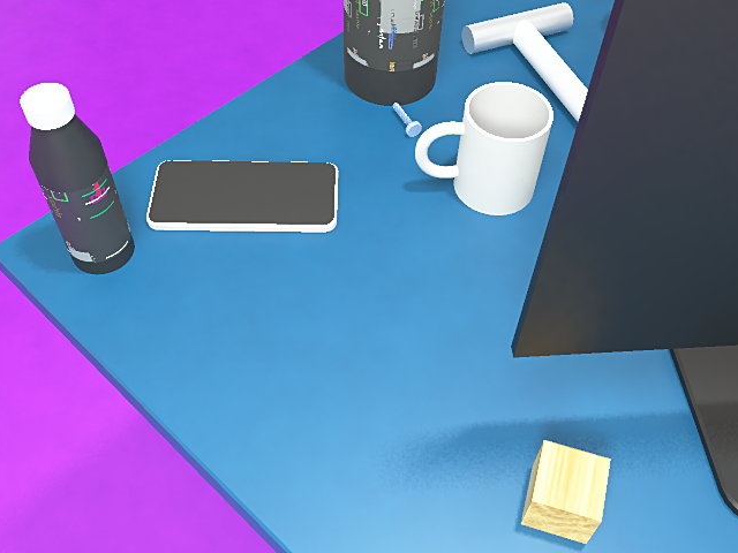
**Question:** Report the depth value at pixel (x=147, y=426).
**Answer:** 133.3 cm

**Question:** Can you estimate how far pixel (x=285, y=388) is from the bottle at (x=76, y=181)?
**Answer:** 19.9 cm

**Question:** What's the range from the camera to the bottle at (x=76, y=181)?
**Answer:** 54.4 cm

